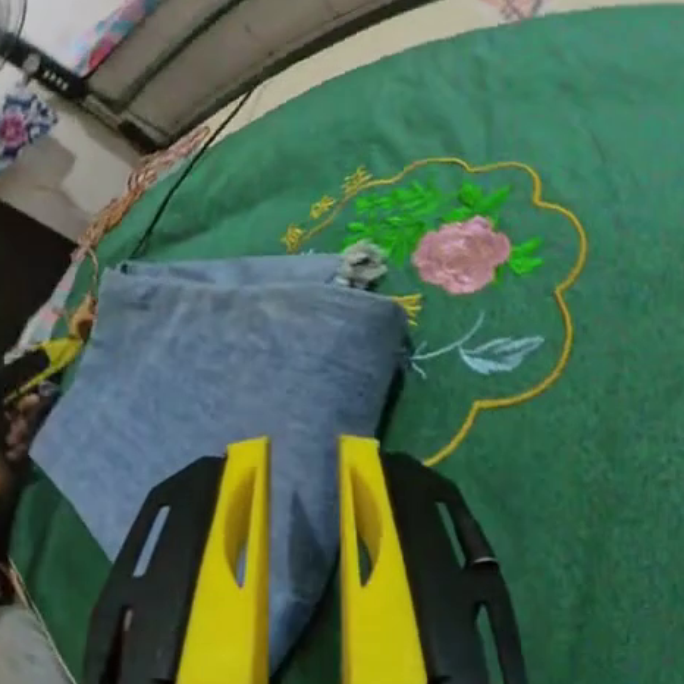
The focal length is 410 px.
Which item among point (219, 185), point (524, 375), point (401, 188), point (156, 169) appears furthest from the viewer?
point (156, 169)

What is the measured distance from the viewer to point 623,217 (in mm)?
271

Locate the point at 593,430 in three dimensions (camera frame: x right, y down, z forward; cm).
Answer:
(15.2, 4.4, 21.9)

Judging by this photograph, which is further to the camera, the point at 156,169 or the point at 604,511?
the point at 156,169

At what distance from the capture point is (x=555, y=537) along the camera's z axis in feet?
0.66

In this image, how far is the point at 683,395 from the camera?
197mm

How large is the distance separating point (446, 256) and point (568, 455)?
0.641ft

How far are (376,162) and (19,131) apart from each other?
178.6 centimetres

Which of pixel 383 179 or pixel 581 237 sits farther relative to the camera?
pixel 383 179

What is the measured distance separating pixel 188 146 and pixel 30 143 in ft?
3.32

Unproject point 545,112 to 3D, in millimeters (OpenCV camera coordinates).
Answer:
(198, -238, 365)

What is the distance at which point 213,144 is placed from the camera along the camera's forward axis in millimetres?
870

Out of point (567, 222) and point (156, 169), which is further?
point (156, 169)

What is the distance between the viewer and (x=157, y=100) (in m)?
1.58

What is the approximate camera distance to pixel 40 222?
4.683 ft

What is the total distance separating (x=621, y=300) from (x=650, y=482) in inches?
4.74

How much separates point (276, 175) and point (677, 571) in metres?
0.64

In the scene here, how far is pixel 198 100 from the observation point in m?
1.57

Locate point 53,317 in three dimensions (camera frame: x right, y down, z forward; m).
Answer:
(-0.930, -0.131, 1.169)

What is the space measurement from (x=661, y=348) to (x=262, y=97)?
2.985 feet

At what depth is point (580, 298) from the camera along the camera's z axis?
264 millimetres

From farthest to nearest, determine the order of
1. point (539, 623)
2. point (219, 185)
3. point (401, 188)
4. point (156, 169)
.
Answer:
point (156, 169), point (219, 185), point (401, 188), point (539, 623)

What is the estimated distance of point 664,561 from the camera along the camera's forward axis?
0.16m
